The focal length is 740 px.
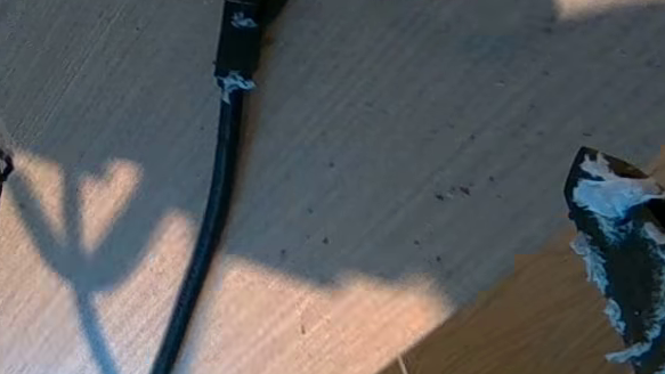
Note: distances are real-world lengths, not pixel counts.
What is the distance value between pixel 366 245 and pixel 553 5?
79 mm

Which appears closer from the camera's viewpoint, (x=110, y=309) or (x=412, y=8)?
(x=412, y=8)

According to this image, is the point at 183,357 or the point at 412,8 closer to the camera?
the point at 412,8

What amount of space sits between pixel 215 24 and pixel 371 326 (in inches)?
3.86

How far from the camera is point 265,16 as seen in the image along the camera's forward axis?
18.1cm

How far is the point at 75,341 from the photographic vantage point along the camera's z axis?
9.79 inches

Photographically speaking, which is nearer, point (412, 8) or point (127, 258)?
point (412, 8)

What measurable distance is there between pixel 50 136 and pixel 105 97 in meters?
0.02

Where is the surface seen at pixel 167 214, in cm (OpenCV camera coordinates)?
(-5.0, 0.8, 21.9)

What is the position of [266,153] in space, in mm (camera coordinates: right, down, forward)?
(-19, -9, 203)

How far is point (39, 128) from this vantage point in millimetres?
213

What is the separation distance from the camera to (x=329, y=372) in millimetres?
232

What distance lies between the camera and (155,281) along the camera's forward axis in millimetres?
230

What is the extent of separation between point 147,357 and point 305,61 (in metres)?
0.12

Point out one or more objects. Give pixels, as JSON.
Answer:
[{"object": "ethernet cable", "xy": [209, 237]}]

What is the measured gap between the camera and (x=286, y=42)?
18.8 centimetres

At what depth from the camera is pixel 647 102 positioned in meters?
0.18

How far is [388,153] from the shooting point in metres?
0.20
